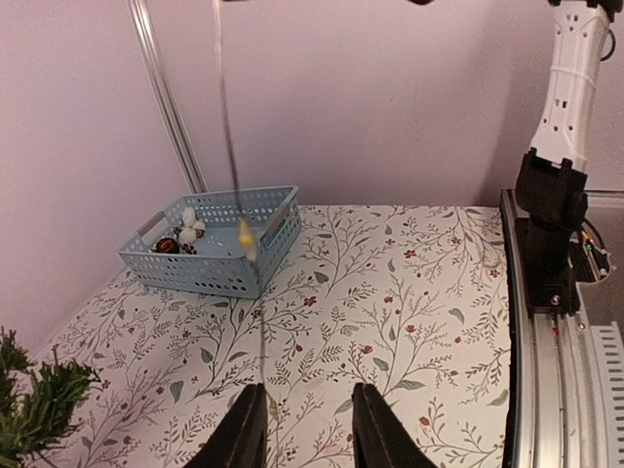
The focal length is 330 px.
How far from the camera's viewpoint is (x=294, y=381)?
0.334 meters

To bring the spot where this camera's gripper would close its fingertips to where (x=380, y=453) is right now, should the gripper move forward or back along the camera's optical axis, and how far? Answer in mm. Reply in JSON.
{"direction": "back", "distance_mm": 33}

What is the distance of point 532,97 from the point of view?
0.449 meters

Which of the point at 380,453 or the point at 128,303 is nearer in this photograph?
the point at 380,453

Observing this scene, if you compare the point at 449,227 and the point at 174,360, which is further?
the point at 449,227

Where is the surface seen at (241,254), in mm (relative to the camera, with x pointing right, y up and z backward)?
(-87, -33, -423)

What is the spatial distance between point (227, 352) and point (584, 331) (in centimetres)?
42.7

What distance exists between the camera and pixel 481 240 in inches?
18.01

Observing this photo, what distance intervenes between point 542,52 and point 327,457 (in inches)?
25.07

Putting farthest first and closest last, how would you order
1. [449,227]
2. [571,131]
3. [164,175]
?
1. [164,175]
2. [449,227]
3. [571,131]

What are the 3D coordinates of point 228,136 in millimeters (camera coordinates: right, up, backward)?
(-190, 219, -750)

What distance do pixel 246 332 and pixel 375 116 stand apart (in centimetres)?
44.1

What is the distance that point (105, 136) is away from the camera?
2.025 ft

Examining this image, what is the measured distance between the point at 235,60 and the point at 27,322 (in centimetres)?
67.8

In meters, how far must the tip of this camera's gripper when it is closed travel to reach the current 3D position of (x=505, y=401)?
0.263

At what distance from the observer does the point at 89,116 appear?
573 millimetres

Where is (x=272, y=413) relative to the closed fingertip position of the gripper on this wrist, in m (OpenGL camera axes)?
(-0.038, -0.136, -0.210)

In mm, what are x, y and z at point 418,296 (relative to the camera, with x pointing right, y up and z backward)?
(138, -85, -397)

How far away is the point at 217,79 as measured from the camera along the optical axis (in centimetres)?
67.4

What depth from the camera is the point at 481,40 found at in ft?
1.434

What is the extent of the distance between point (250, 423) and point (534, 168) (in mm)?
382

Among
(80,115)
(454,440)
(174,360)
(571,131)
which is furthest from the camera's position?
(80,115)

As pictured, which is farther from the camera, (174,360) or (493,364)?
(174,360)

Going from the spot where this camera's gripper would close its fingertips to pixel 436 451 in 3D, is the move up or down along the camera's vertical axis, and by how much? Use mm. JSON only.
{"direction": "down", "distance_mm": 140}

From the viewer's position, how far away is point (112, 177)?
0.643m

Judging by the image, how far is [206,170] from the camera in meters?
0.839

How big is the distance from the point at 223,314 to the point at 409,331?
25.5cm
